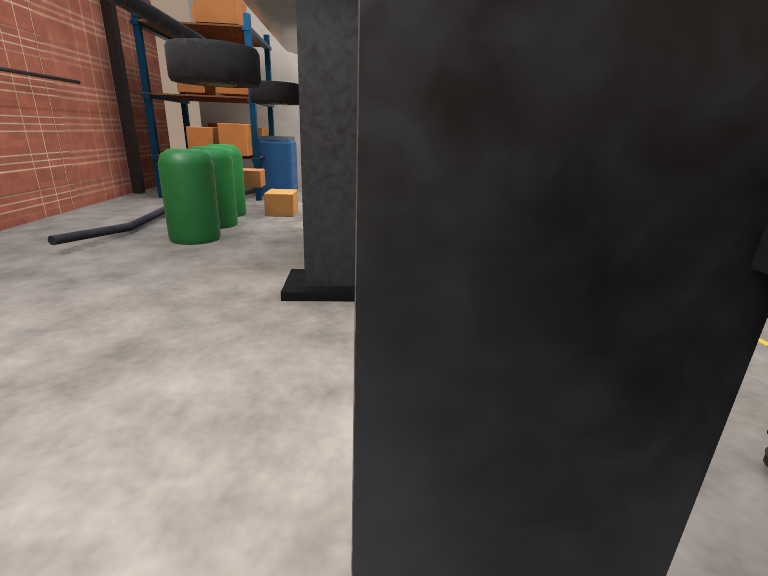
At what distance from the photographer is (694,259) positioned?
31.4cm

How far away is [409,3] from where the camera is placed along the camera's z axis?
0.244 metres

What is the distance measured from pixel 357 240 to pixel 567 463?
0.278 m

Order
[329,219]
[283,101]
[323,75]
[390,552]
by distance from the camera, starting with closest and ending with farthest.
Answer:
[390,552] → [323,75] → [329,219] → [283,101]

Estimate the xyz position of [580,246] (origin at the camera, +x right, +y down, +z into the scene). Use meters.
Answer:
(0.143, -0.030, 0.304)

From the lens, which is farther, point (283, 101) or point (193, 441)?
point (283, 101)

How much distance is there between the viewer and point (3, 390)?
1694mm

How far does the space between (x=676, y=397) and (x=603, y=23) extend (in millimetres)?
299

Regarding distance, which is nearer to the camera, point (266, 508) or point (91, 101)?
point (266, 508)

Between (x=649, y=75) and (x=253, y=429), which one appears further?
(x=253, y=429)

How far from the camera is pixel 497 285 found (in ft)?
1.020

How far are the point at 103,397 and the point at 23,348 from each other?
70.7 centimetres

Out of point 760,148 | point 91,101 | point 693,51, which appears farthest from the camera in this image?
point 91,101

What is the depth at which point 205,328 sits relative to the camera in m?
2.273

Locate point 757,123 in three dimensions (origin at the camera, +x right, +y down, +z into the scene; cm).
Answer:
(25.1, -11.1, 28.1)

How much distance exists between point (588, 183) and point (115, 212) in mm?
5914

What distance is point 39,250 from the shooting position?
3499 mm

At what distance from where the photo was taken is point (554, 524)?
1.323ft

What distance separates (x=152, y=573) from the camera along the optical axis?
3.374 feet

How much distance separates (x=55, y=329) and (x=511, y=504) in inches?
101.74

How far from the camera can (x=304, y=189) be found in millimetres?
2552

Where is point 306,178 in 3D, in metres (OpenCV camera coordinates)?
(-0.468, -0.662, 2.530)

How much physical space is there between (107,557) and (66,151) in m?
5.488
